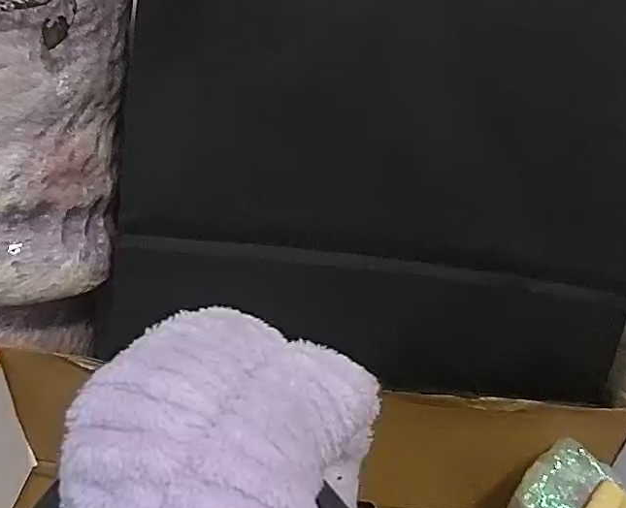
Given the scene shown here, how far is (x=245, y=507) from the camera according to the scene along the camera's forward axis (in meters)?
0.114

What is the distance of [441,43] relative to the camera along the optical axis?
0.305m

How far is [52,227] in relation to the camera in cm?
30.2

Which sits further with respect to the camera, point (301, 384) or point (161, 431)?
point (301, 384)

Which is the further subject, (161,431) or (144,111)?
(144,111)

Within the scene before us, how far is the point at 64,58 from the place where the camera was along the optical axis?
11.18 inches

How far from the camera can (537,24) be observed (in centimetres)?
30.3

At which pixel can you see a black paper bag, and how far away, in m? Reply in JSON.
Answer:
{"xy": [391, 104], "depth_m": 0.311}

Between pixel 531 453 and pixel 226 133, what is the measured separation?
8.31 inches

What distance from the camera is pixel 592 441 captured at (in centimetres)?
34.2

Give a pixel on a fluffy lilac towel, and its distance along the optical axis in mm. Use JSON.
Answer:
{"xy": [207, 492], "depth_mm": 115}

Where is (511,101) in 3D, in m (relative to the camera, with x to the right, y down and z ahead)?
(0.090, -0.069, 0.313)

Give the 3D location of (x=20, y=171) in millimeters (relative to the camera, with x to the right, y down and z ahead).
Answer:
(-120, -36, 283)

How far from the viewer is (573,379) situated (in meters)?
0.349

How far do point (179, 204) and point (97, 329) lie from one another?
2.92 inches

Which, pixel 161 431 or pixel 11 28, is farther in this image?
pixel 11 28

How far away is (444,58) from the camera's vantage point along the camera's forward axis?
1.007 feet

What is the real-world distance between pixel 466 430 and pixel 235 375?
22.3 centimetres

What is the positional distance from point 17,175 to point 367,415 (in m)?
0.193
